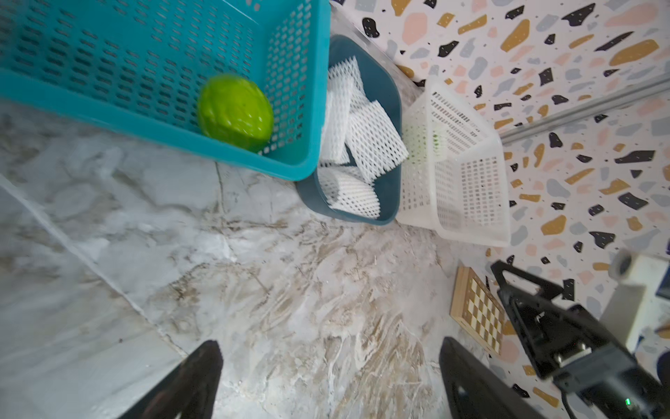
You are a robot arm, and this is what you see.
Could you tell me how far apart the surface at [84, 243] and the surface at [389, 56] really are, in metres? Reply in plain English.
The straight-line distance between the surface at [84, 243] and the surface at [389, 56] is 0.603 meters.
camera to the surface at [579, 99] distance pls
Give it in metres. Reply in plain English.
The scene depth at the surface at [579, 99] is 0.605 meters.
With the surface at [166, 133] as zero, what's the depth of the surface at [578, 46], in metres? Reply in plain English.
The range offset of the surface at [578, 46] beyond the surface at [166, 133] is 0.329 meters.
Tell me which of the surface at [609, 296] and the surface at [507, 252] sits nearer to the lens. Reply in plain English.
Between the surface at [609, 296] and the surface at [507, 252], the one closer to the camera is the surface at [609, 296].
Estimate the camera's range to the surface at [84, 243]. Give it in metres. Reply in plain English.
The surface at [84, 243] has a depth from the camera of 0.199 meters.
